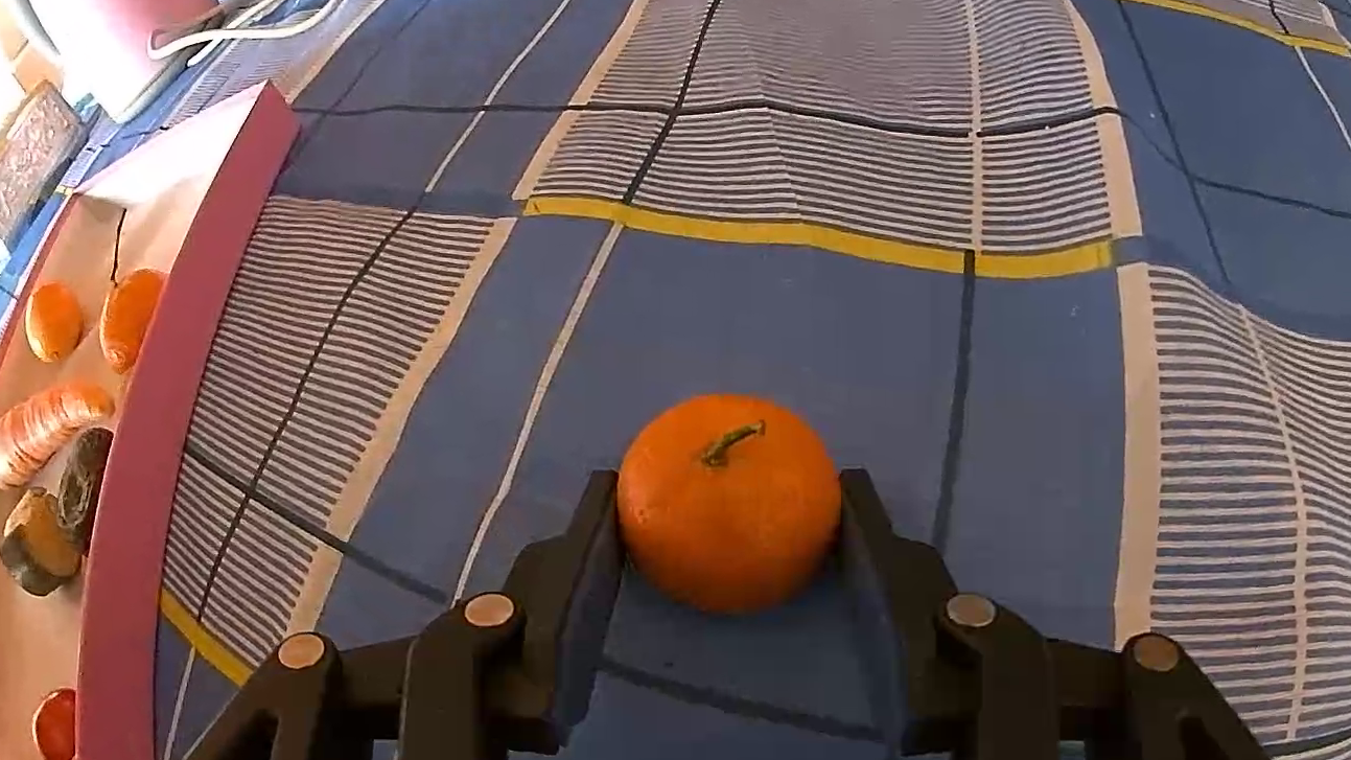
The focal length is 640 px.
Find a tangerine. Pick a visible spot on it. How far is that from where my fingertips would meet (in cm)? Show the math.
Where the fingertips would meet: at (733, 492), depth ~ 12.9 cm
Tangerine: at (731, 503), depth ~ 10.0 cm
Ahead = object depth - fingertip depth = 10.0 - 12.9 = -2.9 cm
Right of the fingertips ~ 0.0 cm
Down from the fingertips ~ -0.6 cm
Straight-line distance = sqrt(ahead**2 + right**2 + down**2) = sqrt((-2.9)**2 + 0.0**2 + (-0.6)**2) = 3.0 cm
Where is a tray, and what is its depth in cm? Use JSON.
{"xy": [188, 383], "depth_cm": 15.8}
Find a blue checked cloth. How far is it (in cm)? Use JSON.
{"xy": [846, 111], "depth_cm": 18.7}
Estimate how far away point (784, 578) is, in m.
0.101
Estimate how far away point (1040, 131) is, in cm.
16.2
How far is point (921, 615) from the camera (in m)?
0.079
